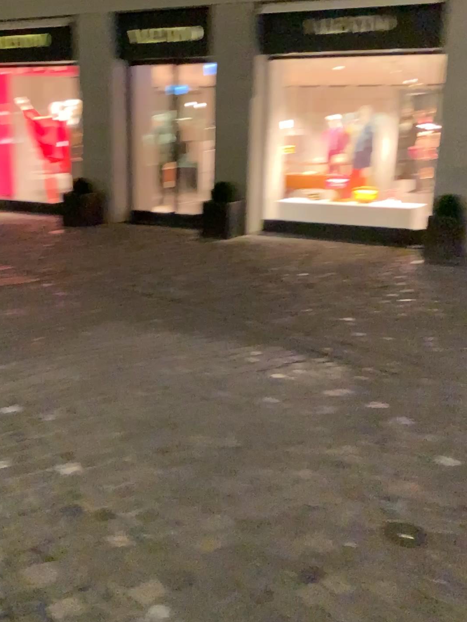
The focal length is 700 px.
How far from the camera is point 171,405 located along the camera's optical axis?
3.48 meters

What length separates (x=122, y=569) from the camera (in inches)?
84.6

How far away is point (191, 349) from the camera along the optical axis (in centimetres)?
445

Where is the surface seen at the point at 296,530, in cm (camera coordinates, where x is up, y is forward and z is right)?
(-75, 238, 22)

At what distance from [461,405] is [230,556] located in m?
1.86

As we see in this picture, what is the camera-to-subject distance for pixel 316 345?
4620 millimetres

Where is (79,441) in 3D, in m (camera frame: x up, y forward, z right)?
(-0.58, 3.05, -0.68)

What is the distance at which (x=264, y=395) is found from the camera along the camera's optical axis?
367cm

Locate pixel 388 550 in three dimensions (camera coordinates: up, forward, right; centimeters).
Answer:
(-78, 228, 51)

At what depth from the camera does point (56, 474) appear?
276cm

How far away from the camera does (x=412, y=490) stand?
8.82 feet

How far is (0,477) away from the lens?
8.95ft

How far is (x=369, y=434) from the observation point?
321 centimetres

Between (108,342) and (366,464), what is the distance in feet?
7.12

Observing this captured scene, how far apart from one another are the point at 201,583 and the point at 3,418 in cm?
160
